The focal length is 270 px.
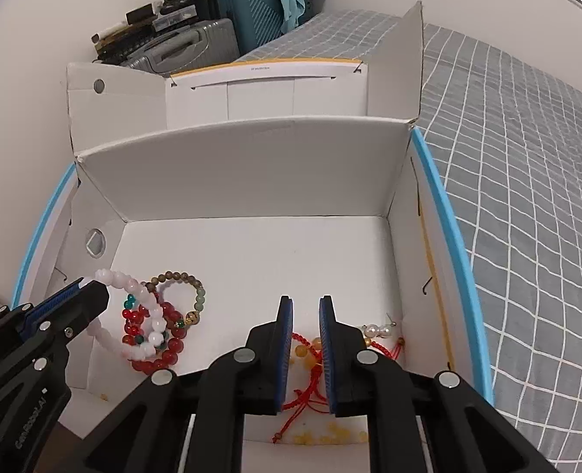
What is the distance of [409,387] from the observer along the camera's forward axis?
5.8 centimetres

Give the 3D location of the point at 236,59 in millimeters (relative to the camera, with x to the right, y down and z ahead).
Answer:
(-184, -566, 706)

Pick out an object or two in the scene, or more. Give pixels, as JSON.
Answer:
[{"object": "red bead bracelet", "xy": [163, 356]}]

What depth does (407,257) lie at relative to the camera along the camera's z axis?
0.671 feet

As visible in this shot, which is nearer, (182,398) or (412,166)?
(182,398)

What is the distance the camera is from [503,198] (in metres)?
0.272

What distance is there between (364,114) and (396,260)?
255 millimetres

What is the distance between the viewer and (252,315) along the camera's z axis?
228 millimetres

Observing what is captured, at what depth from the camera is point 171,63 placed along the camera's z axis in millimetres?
535

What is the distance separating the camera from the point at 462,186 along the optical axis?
0.951 feet

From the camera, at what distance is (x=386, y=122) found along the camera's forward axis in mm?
178

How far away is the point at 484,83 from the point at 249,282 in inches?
30.04

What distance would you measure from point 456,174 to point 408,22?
216 millimetres

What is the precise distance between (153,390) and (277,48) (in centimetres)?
85.7

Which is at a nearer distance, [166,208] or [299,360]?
[299,360]

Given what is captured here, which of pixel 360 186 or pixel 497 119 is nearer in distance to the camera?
pixel 360 186

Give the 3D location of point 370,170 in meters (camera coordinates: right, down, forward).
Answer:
(0.068, -0.058, 0.219)

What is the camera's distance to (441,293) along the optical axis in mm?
133
